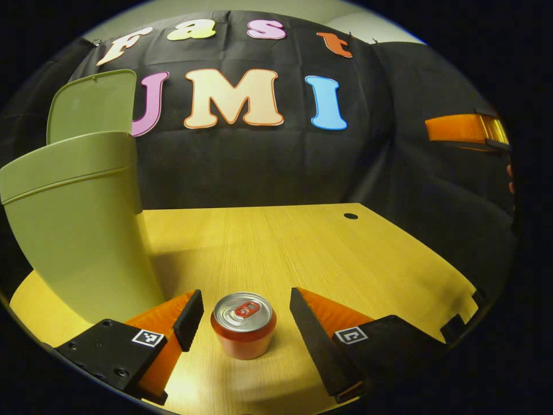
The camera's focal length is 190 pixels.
Q1. Is the camera more than 70 inches away from pixel (361, 167)?
(A) No
(B) Yes
A1. (A)

Q2. In this picture, how far from the camera is pixel (162, 138)?
(A) 12.6 inches
(B) 33.0 inches
(C) 7.8 inches
(D) 20.4 inches
A2. (D)

Q3. Which is more close to camera, pixel (383, 165) or the wooden desk at (293, 248)?
(A) pixel (383, 165)
(B) the wooden desk at (293, 248)
A3. (B)

Q4. Between pixel (294, 161) and pixel (193, 268), what's closest to the camera?
(A) pixel (193, 268)
(B) pixel (294, 161)
A4. (A)

Q5. Please estimate how far the wooden desk at (293, 248) lies from pixel (294, 161).
(A) 14.3 inches
(B) 3.6 inches
(C) 28.6 inches
(D) 7.2 inches
A5. (A)

